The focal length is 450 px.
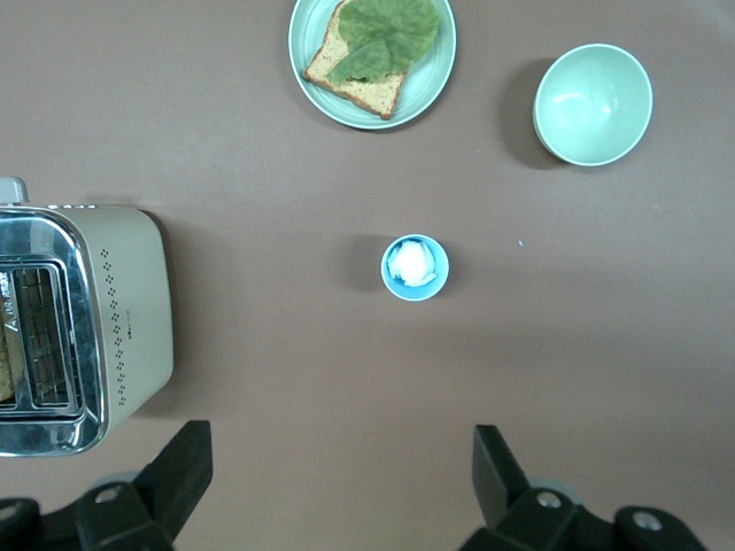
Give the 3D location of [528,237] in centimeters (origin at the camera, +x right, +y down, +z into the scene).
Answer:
(21.0, -5.8, 59.2)

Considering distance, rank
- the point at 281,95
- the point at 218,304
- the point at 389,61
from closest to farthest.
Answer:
the point at 389,61, the point at 281,95, the point at 218,304

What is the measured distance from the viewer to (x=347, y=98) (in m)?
0.544

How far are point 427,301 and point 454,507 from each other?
317 millimetres

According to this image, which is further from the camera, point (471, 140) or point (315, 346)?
point (315, 346)

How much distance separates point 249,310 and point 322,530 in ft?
1.153

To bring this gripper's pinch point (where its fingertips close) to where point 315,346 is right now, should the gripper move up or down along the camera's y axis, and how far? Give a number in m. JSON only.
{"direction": "down", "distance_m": 0.028}

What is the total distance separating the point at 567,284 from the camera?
60.2 cm

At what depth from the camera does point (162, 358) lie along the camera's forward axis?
565mm

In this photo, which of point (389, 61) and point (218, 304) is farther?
point (218, 304)

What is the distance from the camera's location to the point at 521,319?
24.01 inches

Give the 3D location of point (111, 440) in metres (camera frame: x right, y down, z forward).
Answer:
(-0.374, 0.231, 0.638)

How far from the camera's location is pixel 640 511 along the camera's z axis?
0.100 meters

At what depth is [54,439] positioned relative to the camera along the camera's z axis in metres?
0.455

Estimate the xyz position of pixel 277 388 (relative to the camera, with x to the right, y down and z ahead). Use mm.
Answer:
(-132, 152, 626)

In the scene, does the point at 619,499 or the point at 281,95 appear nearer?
the point at 281,95

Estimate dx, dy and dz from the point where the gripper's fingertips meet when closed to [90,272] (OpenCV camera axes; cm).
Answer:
(-26.0, -7.0, 26.0)

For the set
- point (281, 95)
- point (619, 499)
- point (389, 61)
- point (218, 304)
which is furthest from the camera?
point (619, 499)

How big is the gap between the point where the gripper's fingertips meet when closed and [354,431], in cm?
49.7

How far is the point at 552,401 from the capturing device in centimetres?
62.9

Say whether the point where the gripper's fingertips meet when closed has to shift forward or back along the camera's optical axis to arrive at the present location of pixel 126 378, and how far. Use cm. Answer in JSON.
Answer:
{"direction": "forward", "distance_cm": 31.8}

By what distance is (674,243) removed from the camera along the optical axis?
0.593m

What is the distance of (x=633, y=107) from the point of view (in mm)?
530

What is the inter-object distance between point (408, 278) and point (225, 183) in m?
0.268

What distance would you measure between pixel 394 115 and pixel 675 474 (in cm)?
65.2

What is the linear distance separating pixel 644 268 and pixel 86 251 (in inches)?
26.25

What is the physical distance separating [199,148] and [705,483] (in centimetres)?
85.8
